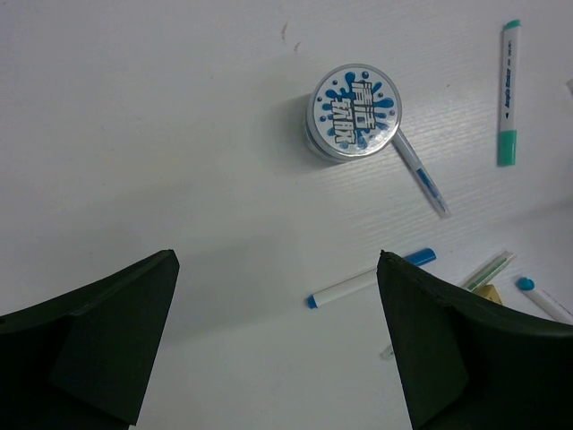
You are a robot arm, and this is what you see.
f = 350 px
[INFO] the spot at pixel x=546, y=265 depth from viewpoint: 325 millimetres.
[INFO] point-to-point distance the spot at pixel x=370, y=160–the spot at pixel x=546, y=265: 195 millimetres.
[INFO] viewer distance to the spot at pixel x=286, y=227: 314 millimetres.
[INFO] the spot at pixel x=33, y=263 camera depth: 310 millimetres.
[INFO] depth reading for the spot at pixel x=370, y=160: 311 millimetres.
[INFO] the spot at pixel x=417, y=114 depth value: 308 millimetres.
